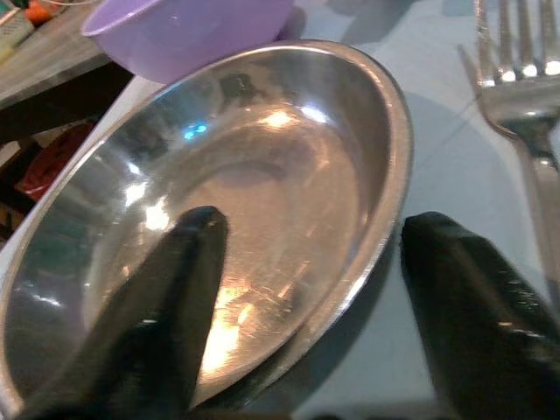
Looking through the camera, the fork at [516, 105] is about 11.0 cm away.
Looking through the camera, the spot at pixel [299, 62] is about 14.6 cm away.
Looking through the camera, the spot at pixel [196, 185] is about 17.7 cm away.
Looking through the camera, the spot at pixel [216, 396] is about 7.5 cm away.
